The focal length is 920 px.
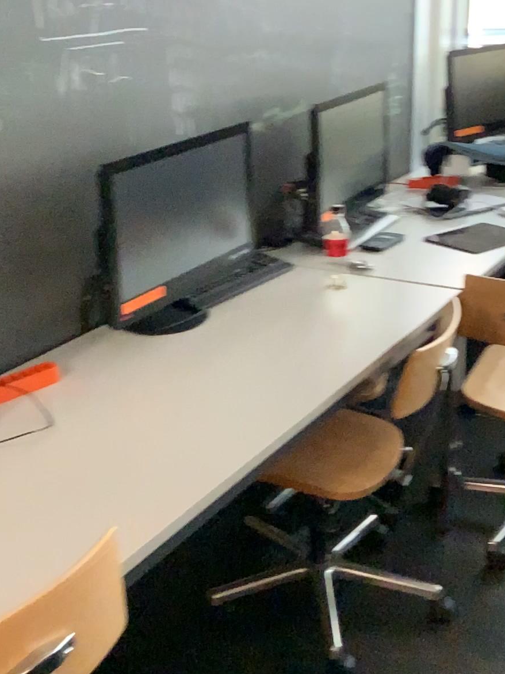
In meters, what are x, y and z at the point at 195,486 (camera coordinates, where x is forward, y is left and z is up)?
(1.60, 0.10, -0.26)

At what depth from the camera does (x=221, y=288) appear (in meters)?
2.52

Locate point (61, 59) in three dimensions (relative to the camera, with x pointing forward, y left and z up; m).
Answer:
(2.07, 0.44, 0.65)

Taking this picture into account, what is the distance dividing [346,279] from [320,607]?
0.88 m

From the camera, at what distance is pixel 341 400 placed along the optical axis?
97.4 inches

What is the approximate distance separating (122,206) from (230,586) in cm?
106

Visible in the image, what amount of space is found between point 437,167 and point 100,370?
6.19 ft

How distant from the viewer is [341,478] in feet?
7.27

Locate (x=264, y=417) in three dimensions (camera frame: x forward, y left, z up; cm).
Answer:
(185, -2, -16)

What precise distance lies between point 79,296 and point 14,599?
1.07 m

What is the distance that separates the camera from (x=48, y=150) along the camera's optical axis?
2.09m

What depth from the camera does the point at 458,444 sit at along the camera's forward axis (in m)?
2.77

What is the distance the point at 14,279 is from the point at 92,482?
0.66m

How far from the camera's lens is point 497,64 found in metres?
4.04

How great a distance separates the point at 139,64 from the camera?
231cm

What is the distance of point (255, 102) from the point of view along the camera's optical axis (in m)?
2.78

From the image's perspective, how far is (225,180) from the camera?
7.66 feet
